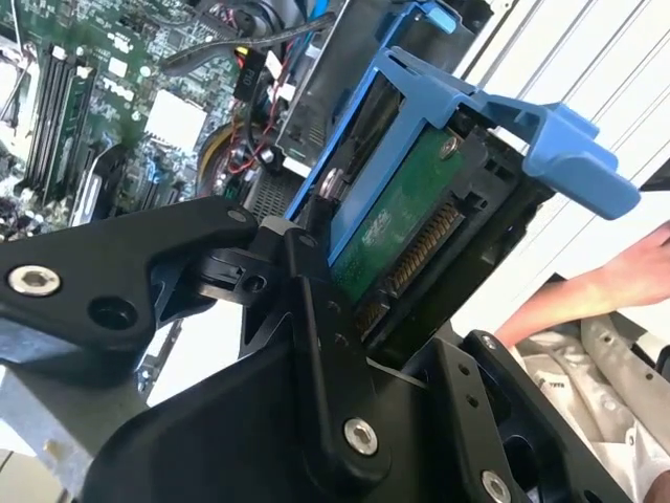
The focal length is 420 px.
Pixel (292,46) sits 28.7cm from the camera.
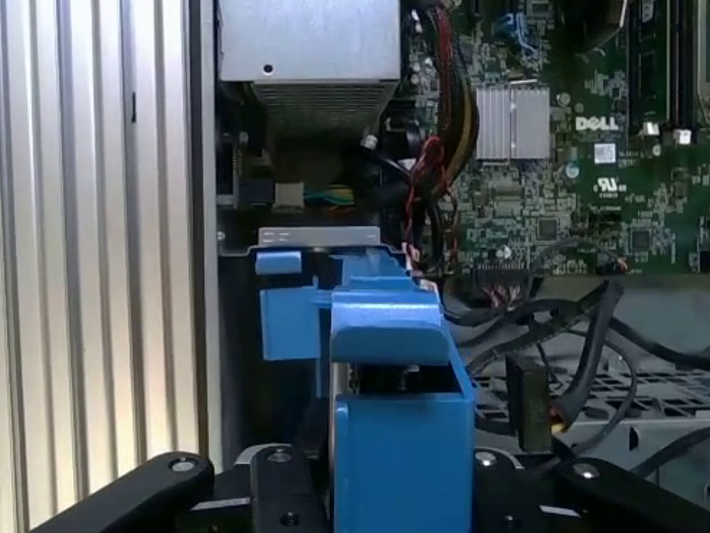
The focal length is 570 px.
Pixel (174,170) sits 35.0cm from the camera.
